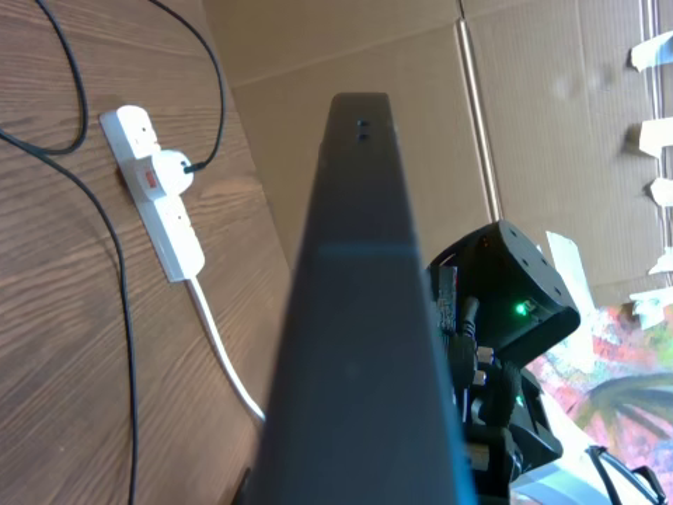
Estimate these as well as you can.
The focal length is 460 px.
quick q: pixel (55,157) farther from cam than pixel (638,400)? No.
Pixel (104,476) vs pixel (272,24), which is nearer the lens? Pixel (104,476).
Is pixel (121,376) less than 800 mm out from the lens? Yes.
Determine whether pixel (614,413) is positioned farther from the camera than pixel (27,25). Yes.
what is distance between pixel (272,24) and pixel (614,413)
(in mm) About 1119 mm.
